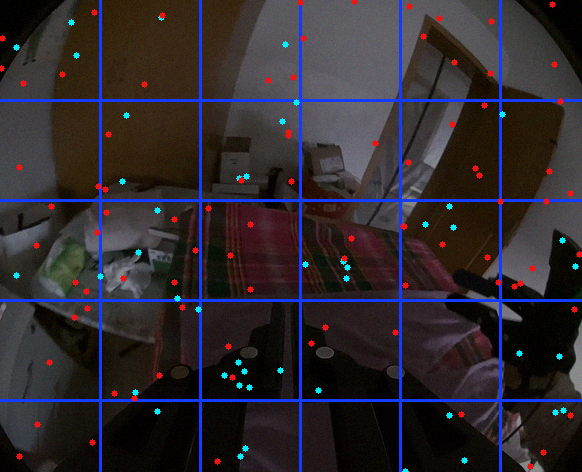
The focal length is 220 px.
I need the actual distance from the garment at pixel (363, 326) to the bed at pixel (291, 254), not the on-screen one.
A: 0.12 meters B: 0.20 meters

B: 0.20 meters

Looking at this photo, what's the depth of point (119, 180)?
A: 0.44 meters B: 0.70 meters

B: 0.70 meters

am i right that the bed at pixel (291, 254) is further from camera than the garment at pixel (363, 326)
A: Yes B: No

A: Yes

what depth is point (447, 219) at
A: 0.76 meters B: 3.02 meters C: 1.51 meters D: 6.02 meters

C: 1.51 meters

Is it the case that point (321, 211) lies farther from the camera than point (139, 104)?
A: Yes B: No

A: Yes

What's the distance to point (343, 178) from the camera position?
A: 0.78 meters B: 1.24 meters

B: 1.24 meters

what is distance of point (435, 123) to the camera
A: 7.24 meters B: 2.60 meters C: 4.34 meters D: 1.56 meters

D: 1.56 meters

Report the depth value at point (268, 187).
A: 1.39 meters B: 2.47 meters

A: 1.39 meters

